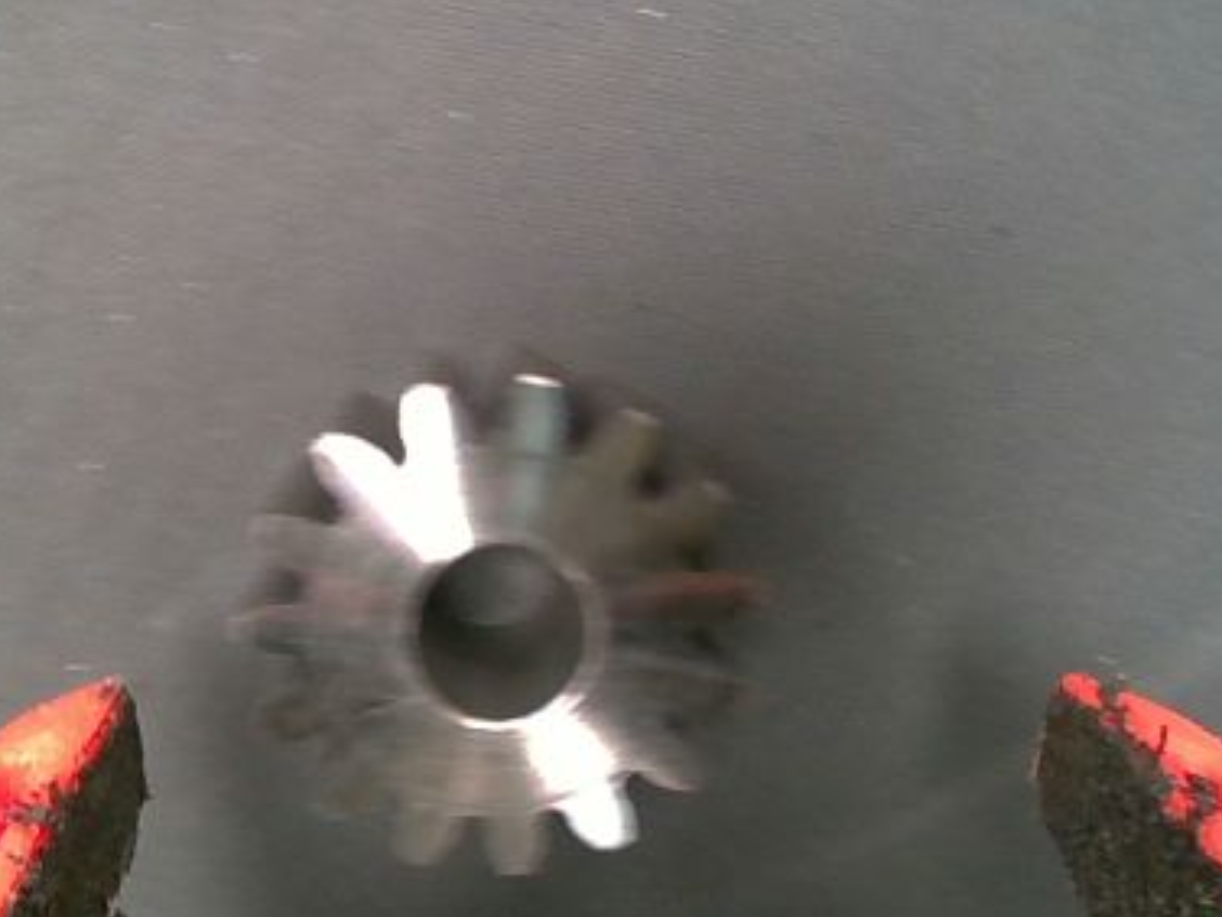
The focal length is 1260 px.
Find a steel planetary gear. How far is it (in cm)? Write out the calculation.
Location: (498, 616)
Opposite edges: (424, 861), (553, 380)
Apparent span = √((553 − 424)² + (861 − 380)²) = 498 px
Real span ≈ 4.4 cm
Depth = focal length × real span ÷ apparent span = 1260 × 4.4 ÷ 498 = 11.1 cm
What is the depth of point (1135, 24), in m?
0.118
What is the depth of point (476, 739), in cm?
10.7
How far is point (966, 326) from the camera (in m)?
0.122
